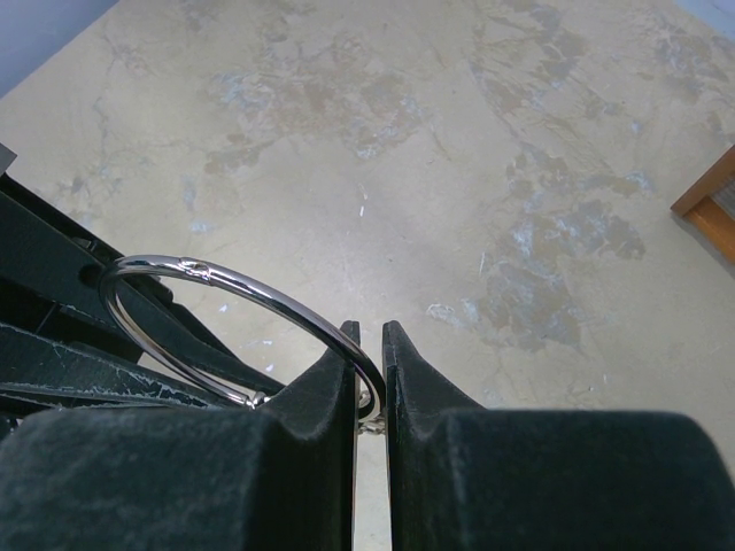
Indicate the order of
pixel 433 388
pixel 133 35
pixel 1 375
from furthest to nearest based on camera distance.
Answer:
1. pixel 133 35
2. pixel 1 375
3. pixel 433 388

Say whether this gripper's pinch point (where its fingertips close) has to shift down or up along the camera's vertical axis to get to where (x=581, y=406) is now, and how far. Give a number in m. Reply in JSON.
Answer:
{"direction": "down", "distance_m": 0.075}

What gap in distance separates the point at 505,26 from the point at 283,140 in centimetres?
23.5

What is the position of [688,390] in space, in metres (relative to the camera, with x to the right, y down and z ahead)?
(0.221, 0.077, 0.314)

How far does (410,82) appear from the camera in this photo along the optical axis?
0.422 metres

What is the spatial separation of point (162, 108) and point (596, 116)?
429 mm

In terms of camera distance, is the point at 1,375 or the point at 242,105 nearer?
the point at 1,375

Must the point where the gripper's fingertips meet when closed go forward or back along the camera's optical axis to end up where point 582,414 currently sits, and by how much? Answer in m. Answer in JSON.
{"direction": "back", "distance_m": 0.115}

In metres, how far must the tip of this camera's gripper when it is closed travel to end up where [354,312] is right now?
0.230

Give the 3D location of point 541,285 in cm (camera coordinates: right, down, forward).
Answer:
(13.0, 0.3, 35.3)

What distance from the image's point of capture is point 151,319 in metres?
0.153

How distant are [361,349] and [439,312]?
0.256m

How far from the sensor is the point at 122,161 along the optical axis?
0.472 m

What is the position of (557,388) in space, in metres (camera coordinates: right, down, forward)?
(0.135, 0.079, 0.332)

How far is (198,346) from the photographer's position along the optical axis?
15.9 cm

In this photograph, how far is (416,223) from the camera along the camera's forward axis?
387mm

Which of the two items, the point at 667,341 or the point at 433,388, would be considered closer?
the point at 433,388

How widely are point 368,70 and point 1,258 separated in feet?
1.238

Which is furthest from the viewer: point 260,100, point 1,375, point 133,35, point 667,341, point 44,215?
point 133,35

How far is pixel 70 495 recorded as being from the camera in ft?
0.101

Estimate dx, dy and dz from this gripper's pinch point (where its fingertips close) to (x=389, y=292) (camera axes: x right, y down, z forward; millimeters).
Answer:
(13, -7, 228)

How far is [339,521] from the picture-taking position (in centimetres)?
6.8

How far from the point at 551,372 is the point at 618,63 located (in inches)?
10.70

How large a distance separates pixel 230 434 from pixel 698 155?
0.429 metres

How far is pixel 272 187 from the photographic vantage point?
0.425 metres

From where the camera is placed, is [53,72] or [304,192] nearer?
[304,192]

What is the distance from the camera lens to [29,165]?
500 mm
